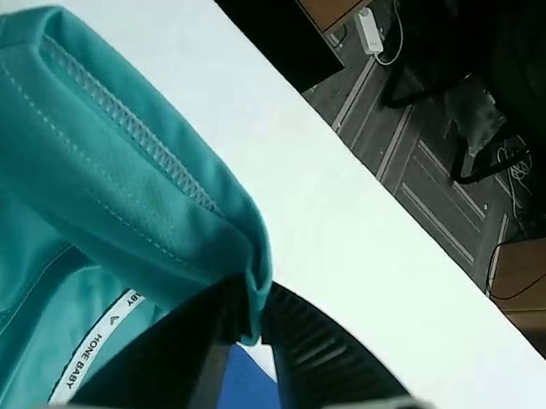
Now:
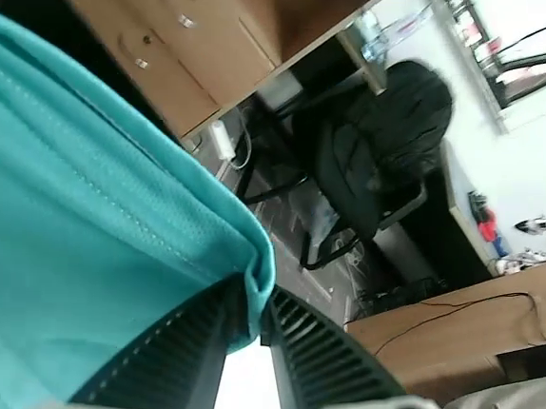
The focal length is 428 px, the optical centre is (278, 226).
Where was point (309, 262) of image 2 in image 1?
[462, 174]
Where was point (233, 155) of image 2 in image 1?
[381, 49]
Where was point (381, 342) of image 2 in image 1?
[542, 272]
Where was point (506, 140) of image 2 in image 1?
out of view
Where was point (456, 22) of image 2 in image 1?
out of view
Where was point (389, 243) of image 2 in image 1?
out of view
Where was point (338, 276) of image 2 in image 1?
[496, 191]
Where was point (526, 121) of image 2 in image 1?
out of view
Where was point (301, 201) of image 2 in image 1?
[458, 102]
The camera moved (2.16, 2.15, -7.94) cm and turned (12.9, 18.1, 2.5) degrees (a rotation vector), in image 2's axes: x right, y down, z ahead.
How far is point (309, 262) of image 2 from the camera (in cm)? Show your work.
In image 1: (462, 174)
Lens distortion: small
With the camera's turn undone = (462, 174) rotated by (-12.9, -18.1, -2.5) degrees = (316, 267)
Disparity in x = 316 − 309 = 7 px, too small to triangulate
Estimated depth ≈ 196.6 cm
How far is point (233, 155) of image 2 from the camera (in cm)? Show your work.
In image 1: (381, 49)
Lens distortion: small
With the camera's turn undone = (381, 49) rotated by (-12.9, -18.1, -2.5) degrees = (236, 156)
Disparity in x = 236 − 233 = 3 px, too small to triangulate
Estimated depth ≈ 178.0 cm
